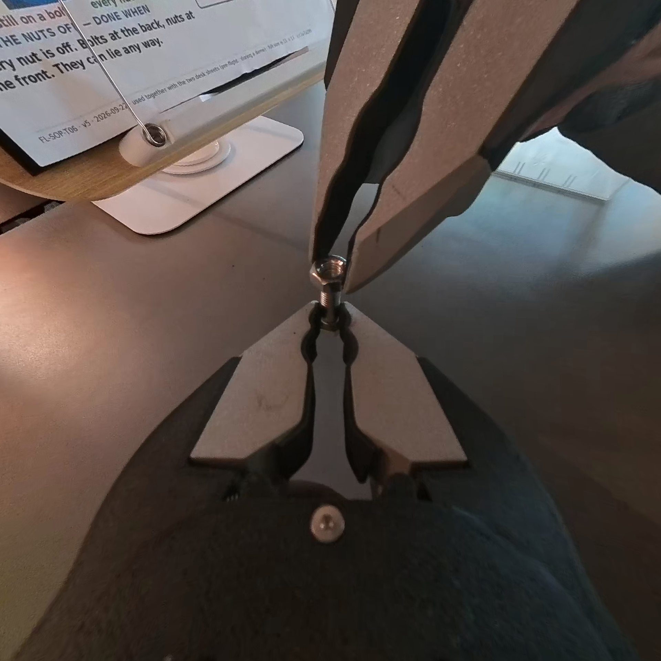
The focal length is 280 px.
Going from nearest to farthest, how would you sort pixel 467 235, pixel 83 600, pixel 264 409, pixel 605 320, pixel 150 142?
1. pixel 83 600
2. pixel 264 409
3. pixel 150 142
4. pixel 605 320
5. pixel 467 235

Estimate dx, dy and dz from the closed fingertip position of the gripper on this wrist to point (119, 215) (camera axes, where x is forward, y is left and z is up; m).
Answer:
(0.111, 0.200, 0.094)

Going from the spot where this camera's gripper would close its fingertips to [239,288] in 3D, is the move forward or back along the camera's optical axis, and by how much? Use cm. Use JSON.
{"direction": "forward", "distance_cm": 6.8}

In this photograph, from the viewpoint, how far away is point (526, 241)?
24.1cm

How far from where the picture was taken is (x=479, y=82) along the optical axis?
73 mm

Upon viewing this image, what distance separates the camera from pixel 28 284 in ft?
0.740

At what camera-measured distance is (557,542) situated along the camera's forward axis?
0.167 ft

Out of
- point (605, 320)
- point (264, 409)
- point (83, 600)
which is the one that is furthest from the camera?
point (605, 320)

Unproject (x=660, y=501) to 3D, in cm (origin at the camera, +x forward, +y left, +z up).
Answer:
(14.3, -17.0, -8.8)

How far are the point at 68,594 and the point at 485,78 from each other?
13.9cm

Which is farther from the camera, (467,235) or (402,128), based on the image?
(467,235)

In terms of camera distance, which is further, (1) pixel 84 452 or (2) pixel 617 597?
(1) pixel 84 452

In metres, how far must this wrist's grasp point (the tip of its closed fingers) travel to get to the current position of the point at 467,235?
0.169

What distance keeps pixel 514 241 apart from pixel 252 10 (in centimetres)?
26.8

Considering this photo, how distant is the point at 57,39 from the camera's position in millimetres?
139

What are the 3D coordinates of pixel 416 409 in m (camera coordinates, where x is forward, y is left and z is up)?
(0.076, -0.024, -0.022)

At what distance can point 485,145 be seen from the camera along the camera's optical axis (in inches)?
2.92

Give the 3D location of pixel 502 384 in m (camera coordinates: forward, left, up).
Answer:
(0.177, -0.109, -0.034)

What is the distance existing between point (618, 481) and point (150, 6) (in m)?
0.374

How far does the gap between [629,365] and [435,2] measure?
226 mm

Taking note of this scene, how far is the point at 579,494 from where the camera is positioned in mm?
146

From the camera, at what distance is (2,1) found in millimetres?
126

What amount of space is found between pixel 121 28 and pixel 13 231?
0.220 m

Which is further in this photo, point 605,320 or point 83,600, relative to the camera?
point 605,320

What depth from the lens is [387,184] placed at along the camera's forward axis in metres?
0.092

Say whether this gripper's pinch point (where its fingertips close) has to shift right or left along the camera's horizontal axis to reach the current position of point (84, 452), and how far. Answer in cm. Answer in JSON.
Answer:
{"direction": "left", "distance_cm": 14.2}

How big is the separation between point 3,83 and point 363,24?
16.6cm
